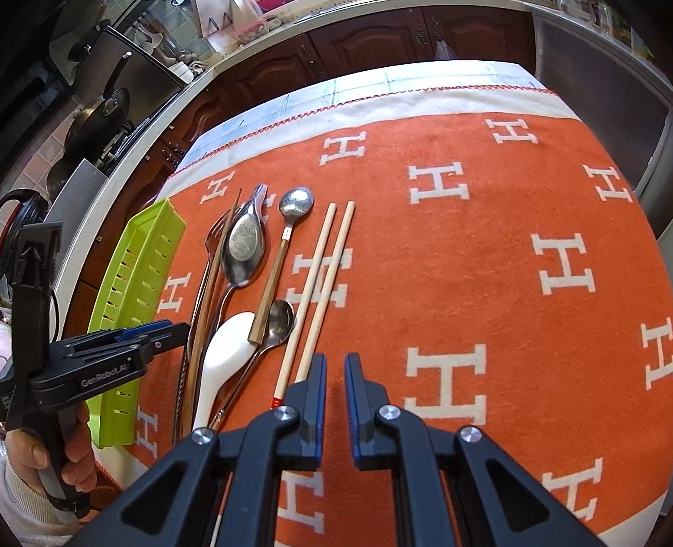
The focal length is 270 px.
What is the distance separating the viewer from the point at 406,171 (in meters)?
0.207

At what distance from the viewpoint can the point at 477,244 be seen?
0.514 feet

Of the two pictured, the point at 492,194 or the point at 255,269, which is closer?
the point at 492,194

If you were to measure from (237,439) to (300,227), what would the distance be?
0.178m

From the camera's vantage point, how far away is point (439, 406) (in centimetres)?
12.2

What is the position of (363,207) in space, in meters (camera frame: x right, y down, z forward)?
(0.021, -0.051, 0.203)

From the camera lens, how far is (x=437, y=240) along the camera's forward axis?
168 millimetres

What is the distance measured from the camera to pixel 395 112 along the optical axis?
0.256 metres

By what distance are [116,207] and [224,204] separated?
1.229 feet

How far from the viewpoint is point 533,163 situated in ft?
0.547

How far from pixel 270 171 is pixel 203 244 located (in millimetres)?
110

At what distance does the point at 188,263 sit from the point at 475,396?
286mm

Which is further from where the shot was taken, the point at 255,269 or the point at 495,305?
the point at 255,269

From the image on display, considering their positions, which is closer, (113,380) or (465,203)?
(113,380)

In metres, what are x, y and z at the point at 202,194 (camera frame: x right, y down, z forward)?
(-0.182, -0.110, 0.320)

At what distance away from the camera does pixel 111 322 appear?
262mm

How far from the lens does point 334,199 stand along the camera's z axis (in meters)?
0.218

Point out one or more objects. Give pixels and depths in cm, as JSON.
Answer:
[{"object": "tray", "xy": [138, 262], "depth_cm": 22.6}, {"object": "wood-handled small spoon", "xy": [285, 236], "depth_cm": 21.3}, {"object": "orange blanket", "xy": [506, 275], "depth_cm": 14.0}, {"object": "red-banded chopsticks", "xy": [328, 282], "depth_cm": 17.8}]
